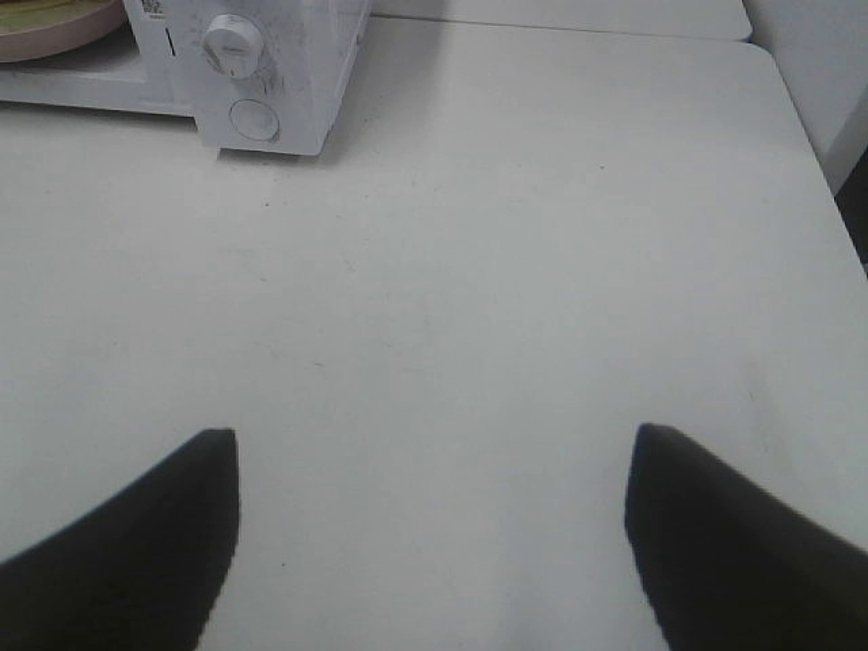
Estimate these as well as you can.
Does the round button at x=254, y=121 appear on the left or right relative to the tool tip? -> In this image, the round button at x=254, y=121 sits on the gripper's left.
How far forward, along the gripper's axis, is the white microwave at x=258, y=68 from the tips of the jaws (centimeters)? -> Ignoring sideways offset, the white microwave at x=258, y=68 is ahead of the fingertips along the tool axis by 39.4 cm.
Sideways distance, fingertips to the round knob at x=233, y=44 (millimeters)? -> The TCP must translate sideways to align with the round knob at x=233, y=44, by 121 mm to the left.
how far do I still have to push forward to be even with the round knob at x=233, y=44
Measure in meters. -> Projected onto the approach axis, the distance from the fingertips to the round knob at x=233, y=44 comes to 0.368 m.
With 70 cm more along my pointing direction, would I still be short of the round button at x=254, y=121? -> no
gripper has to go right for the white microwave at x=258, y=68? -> no
